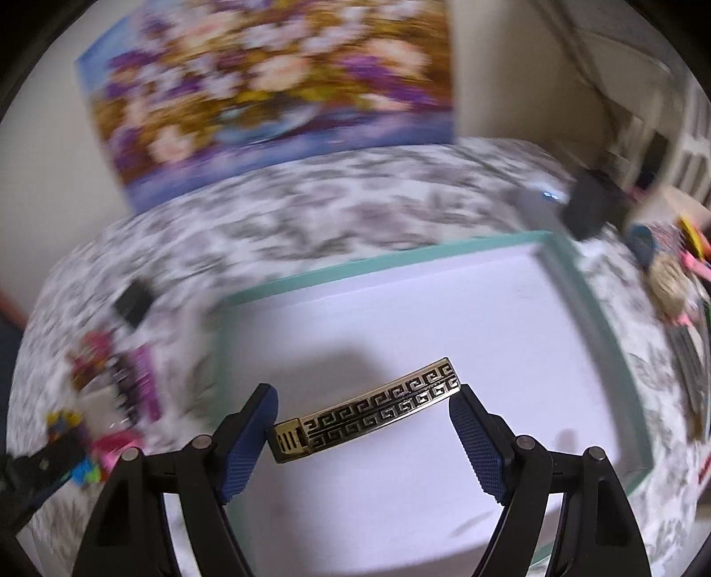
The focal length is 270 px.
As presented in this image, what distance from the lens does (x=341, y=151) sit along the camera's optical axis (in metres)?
0.352

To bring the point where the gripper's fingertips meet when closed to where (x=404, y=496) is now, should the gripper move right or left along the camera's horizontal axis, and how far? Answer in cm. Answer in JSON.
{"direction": "right", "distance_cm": 2.6}

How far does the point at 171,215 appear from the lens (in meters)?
0.332

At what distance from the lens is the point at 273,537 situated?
127 millimetres

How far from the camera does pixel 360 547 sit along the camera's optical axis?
12.3 cm

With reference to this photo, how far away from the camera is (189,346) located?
211mm

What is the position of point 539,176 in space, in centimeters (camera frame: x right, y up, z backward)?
(26.0, 19.7, -29.8)

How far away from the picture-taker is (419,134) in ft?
1.098

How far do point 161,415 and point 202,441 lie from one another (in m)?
0.172

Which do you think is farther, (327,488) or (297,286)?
(297,286)

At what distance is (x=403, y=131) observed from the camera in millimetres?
331

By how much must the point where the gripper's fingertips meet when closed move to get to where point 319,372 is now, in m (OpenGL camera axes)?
(-0.029, -0.005, -0.057)

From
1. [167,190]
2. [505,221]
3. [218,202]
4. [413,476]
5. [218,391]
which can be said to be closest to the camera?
[413,476]

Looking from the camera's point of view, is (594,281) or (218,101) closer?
(594,281)

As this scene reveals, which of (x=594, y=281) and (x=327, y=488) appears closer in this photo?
(x=327, y=488)

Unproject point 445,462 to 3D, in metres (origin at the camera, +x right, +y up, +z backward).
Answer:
(0.053, -0.094, -0.147)

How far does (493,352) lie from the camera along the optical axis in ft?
0.592

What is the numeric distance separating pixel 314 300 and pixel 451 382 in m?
0.141

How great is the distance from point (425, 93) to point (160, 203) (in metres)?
0.469

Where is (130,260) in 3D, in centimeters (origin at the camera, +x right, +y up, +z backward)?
(-34.1, 7.7, -29.5)

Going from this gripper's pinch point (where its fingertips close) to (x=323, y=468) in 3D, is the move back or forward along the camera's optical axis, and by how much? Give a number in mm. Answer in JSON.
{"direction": "forward", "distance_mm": 23}

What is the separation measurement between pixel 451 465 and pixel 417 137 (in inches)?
15.95

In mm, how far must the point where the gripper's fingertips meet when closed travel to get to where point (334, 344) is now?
71

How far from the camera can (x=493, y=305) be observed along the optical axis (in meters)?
0.200

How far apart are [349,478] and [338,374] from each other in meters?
0.071

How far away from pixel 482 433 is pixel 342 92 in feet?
1.311

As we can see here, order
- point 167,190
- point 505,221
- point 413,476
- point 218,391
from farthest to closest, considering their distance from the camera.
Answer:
point 167,190, point 505,221, point 218,391, point 413,476
